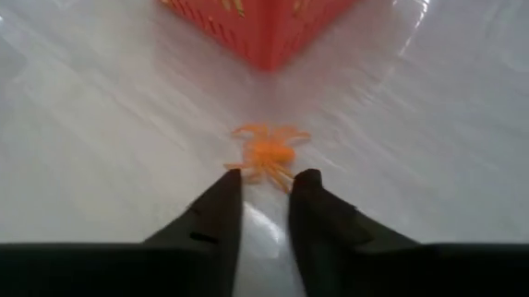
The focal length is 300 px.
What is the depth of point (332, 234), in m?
0.064
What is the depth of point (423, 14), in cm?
14.7
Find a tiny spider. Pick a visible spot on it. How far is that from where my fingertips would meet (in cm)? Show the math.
Where the fingertips would meet: at (268, 182), depth: about 10.9 cm
Tiny spider: at (267, 156), depth: about 11.6 cm
Ahead = object depth - fingertip depth = 11.6 - 10.9 = 0.7 cm
Right of the fingertips: about 0.0 cm
Down from the fingertips: about -0.9 cm
Distance = sqrt(ahead^2 + right^2 + down^2) = sqrt(0.7^2 + 0.0^2 + (-0.9)^2) = 1.1 cm
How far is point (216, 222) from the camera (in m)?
0.067
